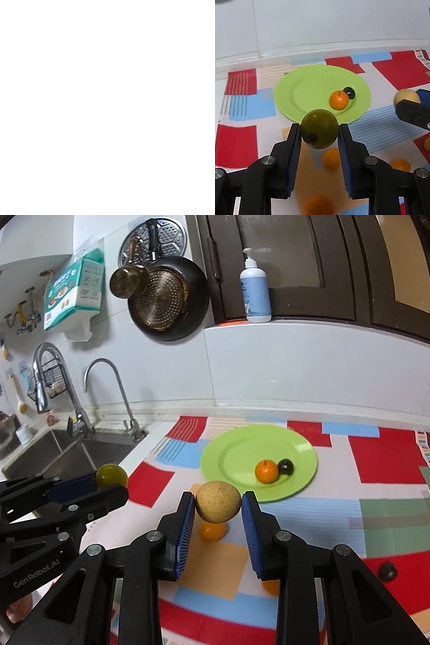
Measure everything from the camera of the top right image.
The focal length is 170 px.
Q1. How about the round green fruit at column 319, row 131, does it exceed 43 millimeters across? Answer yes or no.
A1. no

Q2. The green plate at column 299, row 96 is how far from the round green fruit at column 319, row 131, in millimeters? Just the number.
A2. 288

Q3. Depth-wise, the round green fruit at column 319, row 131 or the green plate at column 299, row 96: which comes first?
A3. round green fruit

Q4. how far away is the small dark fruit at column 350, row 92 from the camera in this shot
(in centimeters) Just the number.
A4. 37.3

